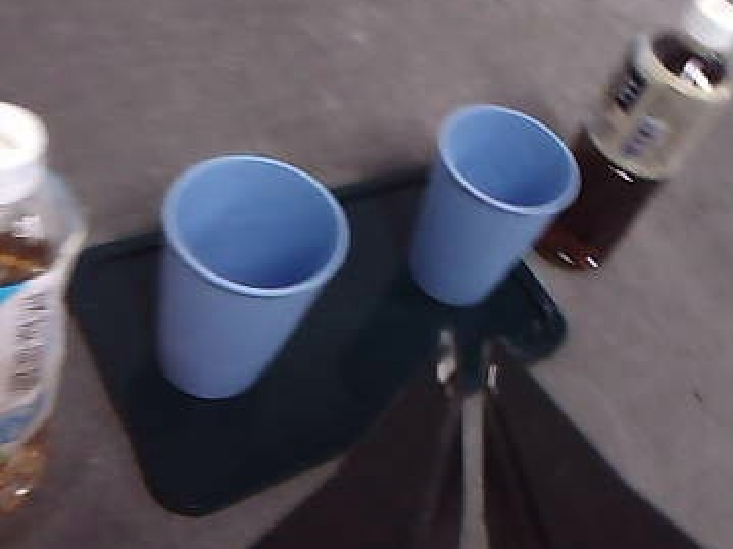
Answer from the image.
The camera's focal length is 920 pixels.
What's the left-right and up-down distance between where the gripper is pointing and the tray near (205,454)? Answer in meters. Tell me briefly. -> Just 0.132 m left and 0.229 m down.
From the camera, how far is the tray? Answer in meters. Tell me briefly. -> Close to 0.457 m.
